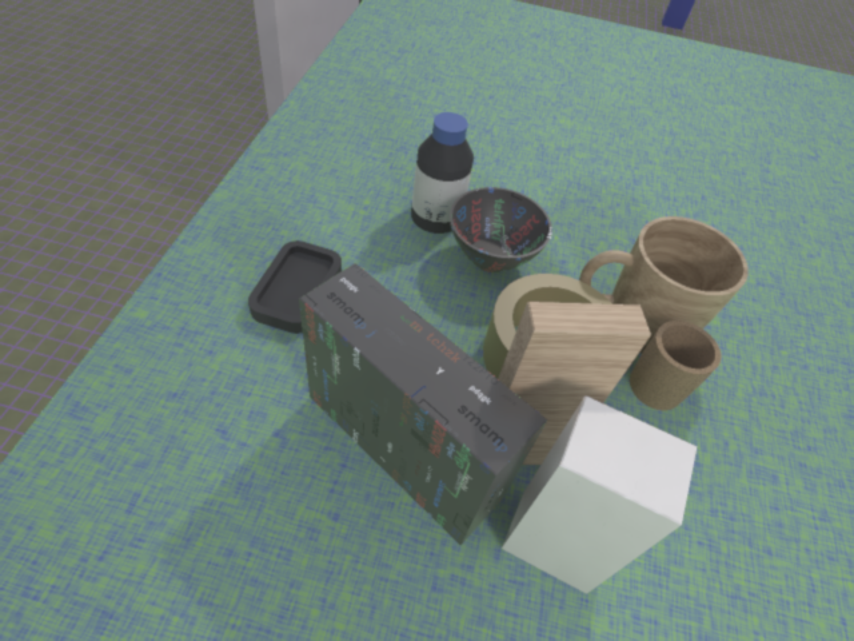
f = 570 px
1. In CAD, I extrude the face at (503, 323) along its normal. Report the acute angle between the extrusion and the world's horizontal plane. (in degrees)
89
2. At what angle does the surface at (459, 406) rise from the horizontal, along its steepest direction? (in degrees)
0
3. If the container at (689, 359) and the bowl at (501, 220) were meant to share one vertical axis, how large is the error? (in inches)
7
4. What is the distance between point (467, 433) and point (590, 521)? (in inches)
3
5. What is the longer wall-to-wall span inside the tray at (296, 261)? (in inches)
3
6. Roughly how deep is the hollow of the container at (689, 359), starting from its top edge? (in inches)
2
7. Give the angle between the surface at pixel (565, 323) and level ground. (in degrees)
1
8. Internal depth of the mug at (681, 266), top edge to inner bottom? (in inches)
3
